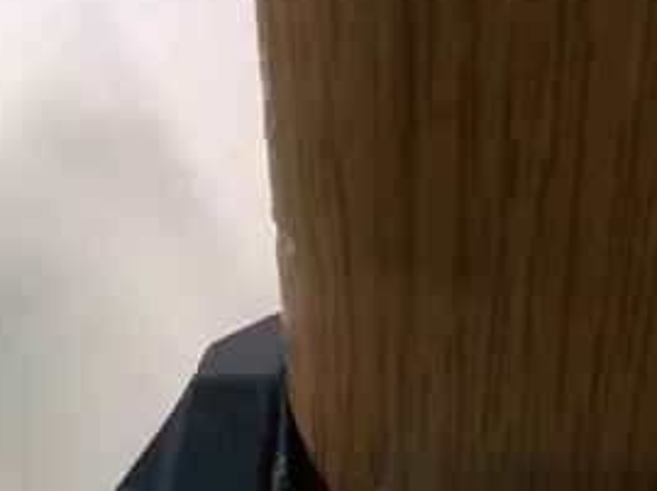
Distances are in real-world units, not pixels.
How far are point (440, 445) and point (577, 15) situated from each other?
30mm

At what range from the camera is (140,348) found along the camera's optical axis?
0.18 metres

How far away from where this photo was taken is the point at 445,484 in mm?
67

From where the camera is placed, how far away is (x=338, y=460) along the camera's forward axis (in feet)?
0.22

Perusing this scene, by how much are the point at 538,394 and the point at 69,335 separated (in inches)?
6.04

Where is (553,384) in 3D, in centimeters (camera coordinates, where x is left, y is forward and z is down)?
(-1.4, 6.1, 0.9)

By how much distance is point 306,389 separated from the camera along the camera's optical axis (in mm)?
67

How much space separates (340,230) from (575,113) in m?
0.01

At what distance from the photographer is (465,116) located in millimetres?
53

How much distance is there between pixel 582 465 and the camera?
6.5 centimetres

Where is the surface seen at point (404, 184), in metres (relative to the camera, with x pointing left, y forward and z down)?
(-0.004, 0.056, -0.004)

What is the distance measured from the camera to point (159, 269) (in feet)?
0.67

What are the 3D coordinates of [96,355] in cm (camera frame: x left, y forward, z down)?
(4.5, 19.0, 2.2)

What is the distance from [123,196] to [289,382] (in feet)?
0.57

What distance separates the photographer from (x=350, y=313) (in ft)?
0.20

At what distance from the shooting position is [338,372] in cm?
6.4

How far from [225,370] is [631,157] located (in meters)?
0.04
